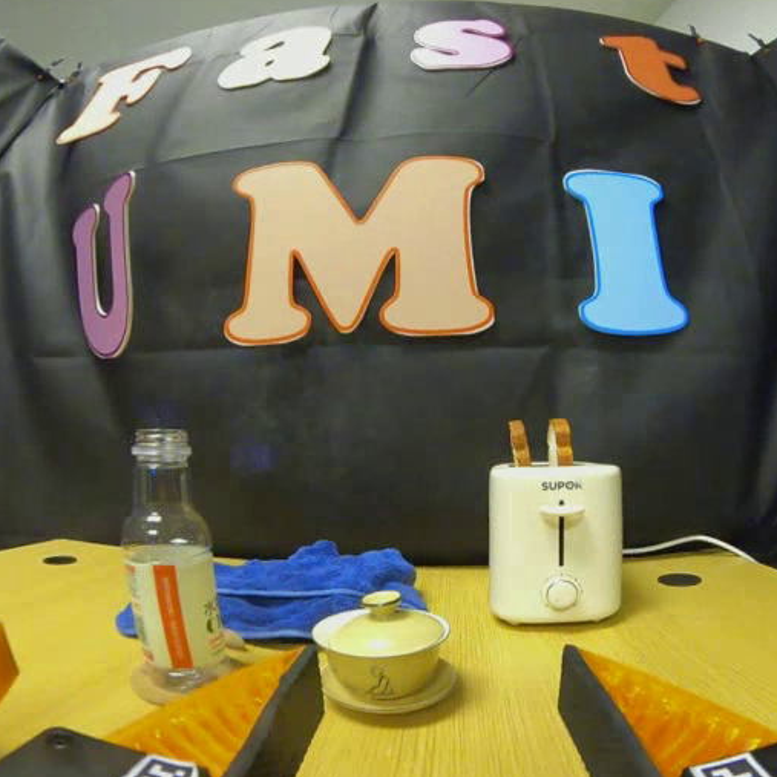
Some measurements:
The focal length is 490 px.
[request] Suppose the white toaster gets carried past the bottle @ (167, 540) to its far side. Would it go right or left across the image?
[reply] Left
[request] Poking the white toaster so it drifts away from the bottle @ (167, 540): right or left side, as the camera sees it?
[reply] Left
